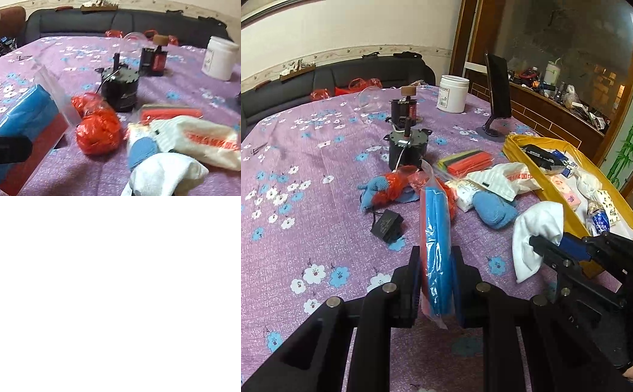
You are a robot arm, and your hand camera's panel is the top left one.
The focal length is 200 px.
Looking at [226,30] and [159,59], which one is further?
[226,30]

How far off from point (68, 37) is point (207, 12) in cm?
140.4

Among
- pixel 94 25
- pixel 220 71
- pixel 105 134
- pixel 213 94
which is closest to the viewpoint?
pixel 105 134

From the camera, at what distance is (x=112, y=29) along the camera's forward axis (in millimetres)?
1523

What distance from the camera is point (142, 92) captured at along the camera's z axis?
0.349 meters

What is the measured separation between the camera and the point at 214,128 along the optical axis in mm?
188

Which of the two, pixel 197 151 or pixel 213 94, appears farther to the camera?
pixel 213 94

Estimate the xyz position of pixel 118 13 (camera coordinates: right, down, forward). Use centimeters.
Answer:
(-3.9, -71.0, 154.9)

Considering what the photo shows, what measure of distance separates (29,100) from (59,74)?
0.978ft

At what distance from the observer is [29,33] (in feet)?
5.255

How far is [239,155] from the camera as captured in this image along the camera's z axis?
17.7 cm

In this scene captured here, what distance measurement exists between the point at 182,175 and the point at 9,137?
0.111 metres

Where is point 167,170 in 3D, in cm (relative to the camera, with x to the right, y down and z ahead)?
(2.6, 3.9, 10.0)

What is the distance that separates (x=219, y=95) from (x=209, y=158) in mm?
253

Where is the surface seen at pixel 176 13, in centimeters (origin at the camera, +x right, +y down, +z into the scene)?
(45.4, -76.9, 158.5)

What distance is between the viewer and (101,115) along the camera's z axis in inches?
8.79

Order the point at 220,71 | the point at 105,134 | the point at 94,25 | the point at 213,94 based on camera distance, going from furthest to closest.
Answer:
the point at 94,25, the point at 220,71, the point at 213,94, the point at 105,134

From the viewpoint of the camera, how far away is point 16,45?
1554 millimetres

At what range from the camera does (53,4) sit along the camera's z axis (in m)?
1.737

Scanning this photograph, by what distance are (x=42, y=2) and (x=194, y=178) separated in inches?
83.28

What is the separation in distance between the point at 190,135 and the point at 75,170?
0.405 ft

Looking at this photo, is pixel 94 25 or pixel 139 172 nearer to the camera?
pixel 139 172

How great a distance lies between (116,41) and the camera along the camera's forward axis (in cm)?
73.4
